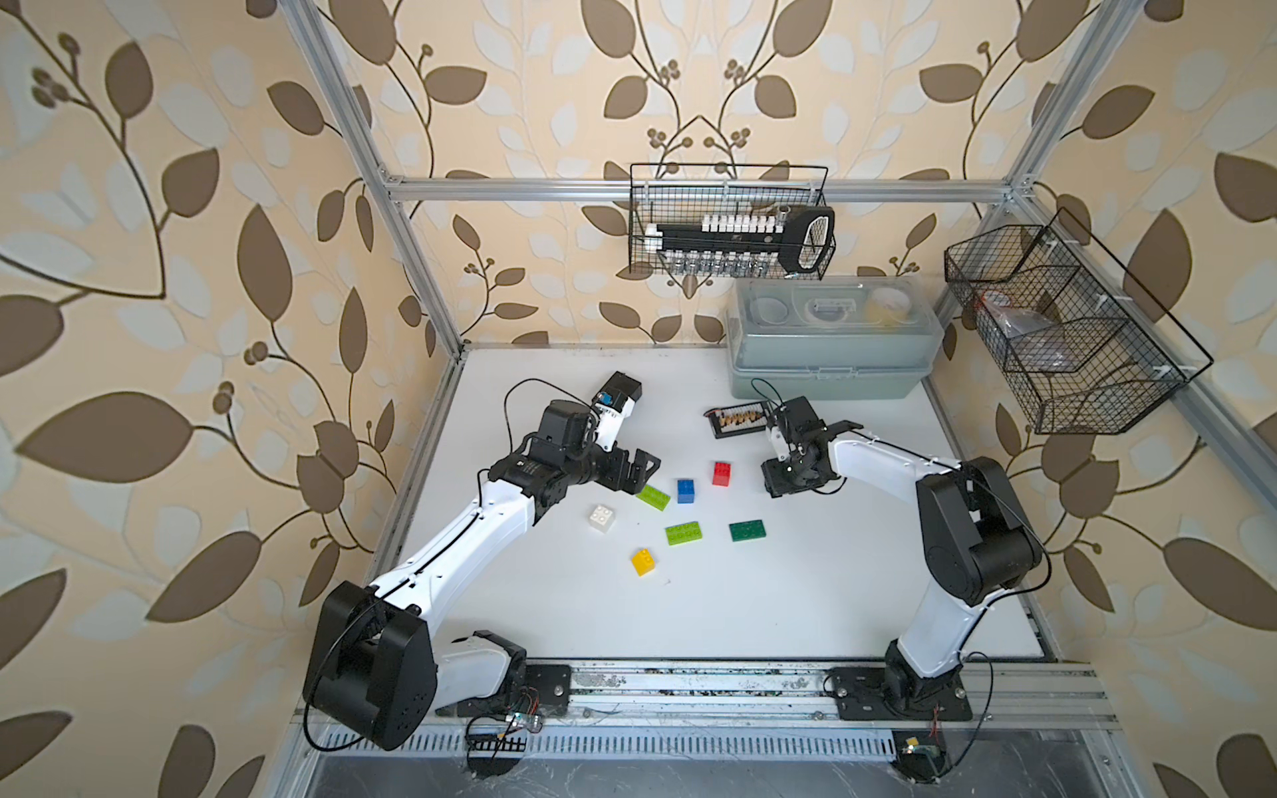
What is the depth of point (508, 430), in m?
0.68
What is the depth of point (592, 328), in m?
1.23
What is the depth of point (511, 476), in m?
0.59
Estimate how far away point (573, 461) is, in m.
0.68
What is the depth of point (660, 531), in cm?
92.6
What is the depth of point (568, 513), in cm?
94.1
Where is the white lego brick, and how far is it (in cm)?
(601, 518), 90.4 cm
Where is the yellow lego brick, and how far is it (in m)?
(642, 558), 0.869 m
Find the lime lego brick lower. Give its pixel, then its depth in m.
(683, 533), 0.916 m
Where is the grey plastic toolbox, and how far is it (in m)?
(788, 337), 0.960 m
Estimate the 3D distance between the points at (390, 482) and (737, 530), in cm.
70.6
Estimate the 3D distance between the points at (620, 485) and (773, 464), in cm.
30.6
